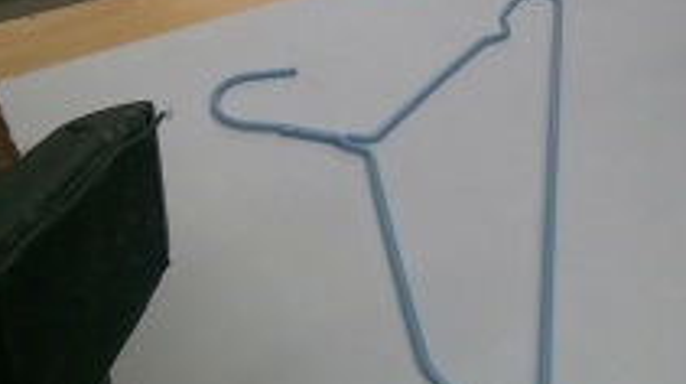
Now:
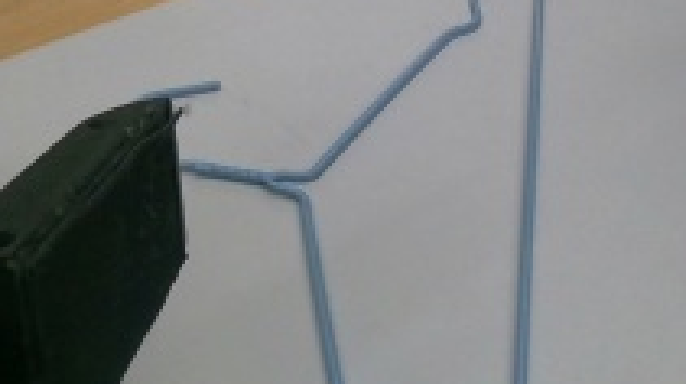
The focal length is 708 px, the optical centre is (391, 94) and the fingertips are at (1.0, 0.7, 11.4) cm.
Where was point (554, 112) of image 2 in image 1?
[572, 103]
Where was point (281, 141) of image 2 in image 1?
[348, 112]
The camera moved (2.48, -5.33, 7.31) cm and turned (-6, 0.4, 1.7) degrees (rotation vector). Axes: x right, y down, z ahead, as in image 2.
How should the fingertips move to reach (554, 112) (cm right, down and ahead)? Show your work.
Match in image 1: (572, 103)
Lens distortion: small
Without the rotation = (572, 103) rotated by (6, -0.4, -1.7) degrees = (567, 23)
Disparity in y = 23 - 112 = -89 px
Pixels from centre = 23 - 94 = -71 px
Depth = (focal length * move down - pixels from centre * move ahead) / disparity = (708 * (-5.33) - (-71) * 7.31) / (-89) = (-3773.64 - (-519.01)) / (-89) = -3254.63 / (-89) = 36.6 cm
Right of the camera = (x - centre x) * depth / focal length = (554 - 391) * 36.6 / 708 = 8.4 cm
Down from the camera = (y - centre y) * depth / focal length = (112 - 94) * 36.6 / 708 = 0.9 cm
From the fingertips = (right, down, depth) - fingertips = (8.4, 0.9, 36.6) - (1.0, 0.7, 11.4) = (7.4, 0.2, 25.2) cm
Between the fingers? no
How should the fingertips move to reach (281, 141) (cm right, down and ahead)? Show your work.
Match in image 1: (348, 112)
Lens distortion: small
Without the rotation = (348, 112) rotated by (6, -0.4, -1.7) degrees = (342, 39)
Disparity in y = 39 - 141 = -102 px
Pixels from centre = 39 - 94 = -55 px
Depth = (focal length * move down - pixels from centre * move ahead) / disparity = (708 * (-5.33) - (-55) * 7.31) / (-102) = (-3773.64 - (-402.05)) / (-102) = -3371.59 / (-102) = 33.1 cm
Right of the camera = (x - centre x) * depth / focal length = (281 - 391) * 33.1 / 708 = -5.1 cm
Down from the camera = (y - centre y) * depth / focal length = (141 - 94) * 33.1 / 708 = 2.2 cm
From the fingertips = (right, down, depth) - fingertips = (-5.1, 2.2, 33.1) - (1.0, 0.7, 11.4) = (-6.1, 1.5, 21.7) cm
Between the fingers? no
